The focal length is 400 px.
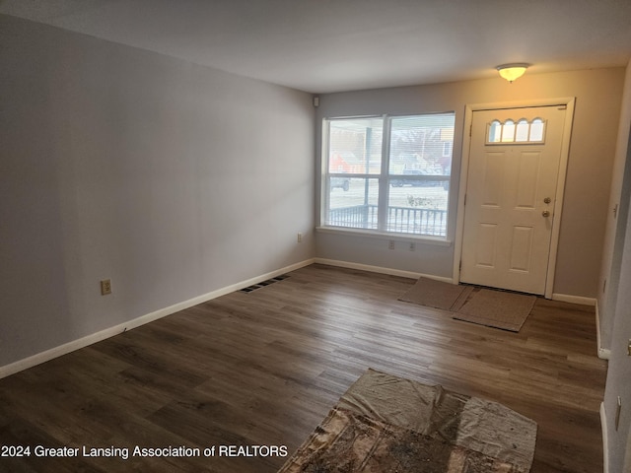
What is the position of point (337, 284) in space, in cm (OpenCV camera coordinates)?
(26, 56, 466)

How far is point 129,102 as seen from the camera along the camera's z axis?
316 centimetres

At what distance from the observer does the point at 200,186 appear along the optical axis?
385 centimetres

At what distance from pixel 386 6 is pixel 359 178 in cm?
306

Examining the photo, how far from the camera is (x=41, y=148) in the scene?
264 cm

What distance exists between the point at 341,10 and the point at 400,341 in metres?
2.36

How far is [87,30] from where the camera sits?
2.73 meters

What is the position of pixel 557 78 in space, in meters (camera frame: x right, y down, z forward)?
(2.35, -1.54, 3.86)

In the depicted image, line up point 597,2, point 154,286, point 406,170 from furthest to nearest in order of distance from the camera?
point 406,170, point 154,286, point 597,2

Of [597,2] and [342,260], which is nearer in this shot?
[597,2]

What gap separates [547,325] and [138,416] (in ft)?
10.8

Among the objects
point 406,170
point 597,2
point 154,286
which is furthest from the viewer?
point 406,170

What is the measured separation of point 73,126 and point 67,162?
10.1 inches

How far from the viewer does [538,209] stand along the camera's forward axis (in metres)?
4.12

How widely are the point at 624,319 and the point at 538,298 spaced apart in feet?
8.57

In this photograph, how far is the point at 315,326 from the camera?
3.42m

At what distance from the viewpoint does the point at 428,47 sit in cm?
304

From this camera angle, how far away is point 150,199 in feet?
11.1

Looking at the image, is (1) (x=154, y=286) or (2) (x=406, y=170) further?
(2) (x=406, y=170)

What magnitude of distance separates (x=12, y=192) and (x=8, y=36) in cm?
95

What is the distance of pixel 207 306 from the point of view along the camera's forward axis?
3.86m

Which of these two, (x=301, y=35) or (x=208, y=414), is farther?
(x=301, y=35)

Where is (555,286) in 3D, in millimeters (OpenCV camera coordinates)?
(2488, 516, 4117)
